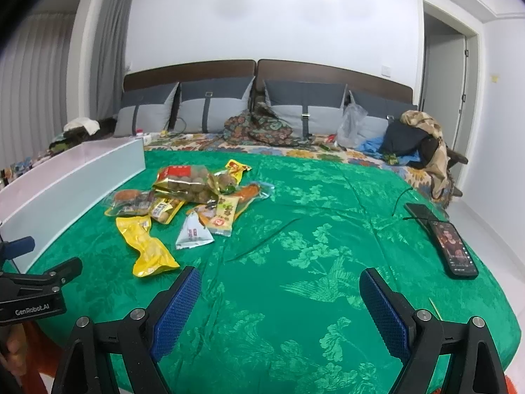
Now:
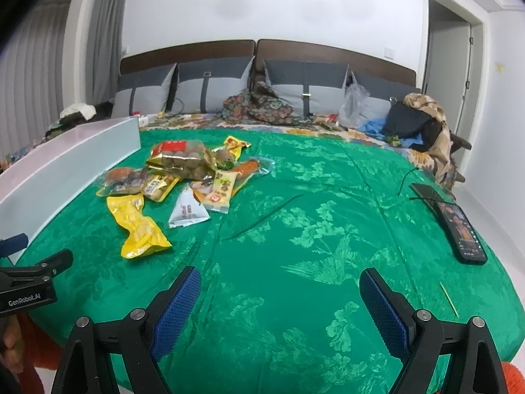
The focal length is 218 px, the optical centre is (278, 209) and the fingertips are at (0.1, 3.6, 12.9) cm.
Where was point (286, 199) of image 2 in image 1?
[284, 222]
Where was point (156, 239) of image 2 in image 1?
[164, 259]
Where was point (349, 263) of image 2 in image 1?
[342, 282]
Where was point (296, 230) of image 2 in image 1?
[293, 252]
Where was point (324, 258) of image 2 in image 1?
[319, 278]
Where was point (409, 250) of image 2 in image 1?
[401, 268]
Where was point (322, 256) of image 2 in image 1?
[317, 276]
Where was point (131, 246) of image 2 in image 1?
[142, 266]
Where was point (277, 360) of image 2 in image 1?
[275, 368]
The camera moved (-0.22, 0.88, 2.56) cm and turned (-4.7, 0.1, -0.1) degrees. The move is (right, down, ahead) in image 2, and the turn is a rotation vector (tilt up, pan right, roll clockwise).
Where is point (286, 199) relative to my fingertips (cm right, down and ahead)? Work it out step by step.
Match in image 1: (284, 222)
Lens distortion: small
With the camera's turn undone = (284, 222) rotated by (4.7, -0.1, 0.1) degrees = (284, 204)
Parallax in y = 204 − 199 = 5 px, too small to triangulate
Depth by eye ≈ 35.4 cm
Right of the camera = (x − centre x) × depth ÷ focal length = (286 − 278) × 35.4 ÷ 218 = 1.3 cm
Down from the camera = (y − centre y) × depth ÷ focal length = (199 − 209) × 35.4 ÷ 218 = -1.6 cm
Offset = (right, down, depth) − fingertips = (1.3, -1.6, 35.4) − (0.1, 3.6, 12.9) = (1.2, -5.2, 22.5) cm
Between the fingers? no
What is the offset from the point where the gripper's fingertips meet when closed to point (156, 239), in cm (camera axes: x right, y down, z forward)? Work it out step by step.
Match in image 1: (164, 259)
Lens distortion: too large to triangulate
Depth by eye ≈ 22.6 cm
Right of the camera ≈ -14.3 cm
Down from the camera ≈ 3.5 cm
Offset = (right, down, depth) − fingertips = (-14.3, 3.5, 22.6) − (0.1, 3.6, 12.9) = (-14.4, -0.1, 9.7) cm
Between the fingers? no
